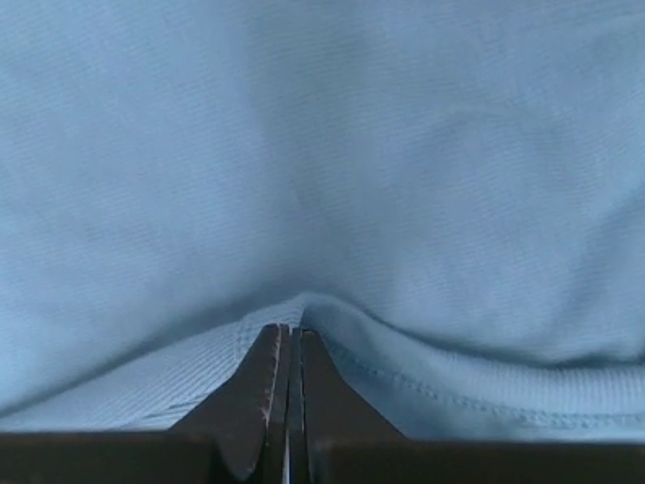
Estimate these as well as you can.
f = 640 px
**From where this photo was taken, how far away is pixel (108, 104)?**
About 0.177 m from the camera.

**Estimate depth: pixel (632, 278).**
About 0.171 m from the camera.

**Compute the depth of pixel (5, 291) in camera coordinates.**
I'd say 0.204 m.

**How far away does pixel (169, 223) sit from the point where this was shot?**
That's 0.187 m.

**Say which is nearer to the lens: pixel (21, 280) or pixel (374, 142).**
Pixel (374, 142), it seems.

